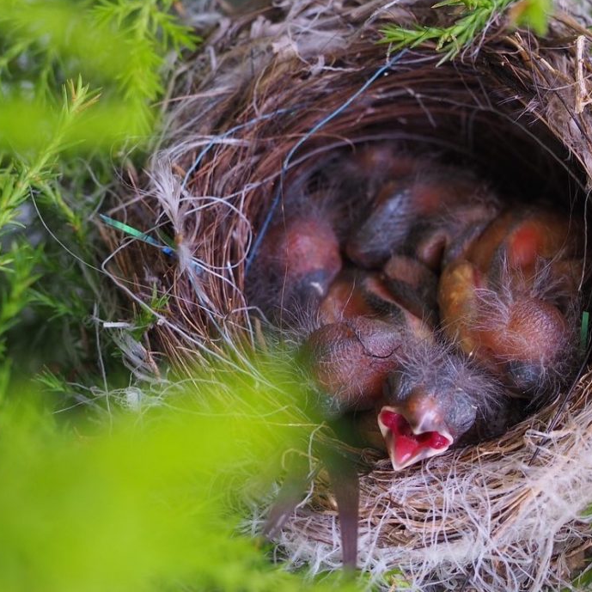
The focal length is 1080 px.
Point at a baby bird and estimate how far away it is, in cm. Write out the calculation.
Position in the image: (517, 298)
Edges: (509, 392), (526, 209)
Span in pixels = sqrt((526 - 509)^2 + (392 - 209)^2) = 184 px
Physical span: about 3.4 cm
Depth = focal length * physical span / span in pixels = 1080 * 3.4 / 184 = 20.0 cm
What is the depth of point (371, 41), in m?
0.200
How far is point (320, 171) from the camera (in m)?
0.231
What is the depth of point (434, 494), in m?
0.179
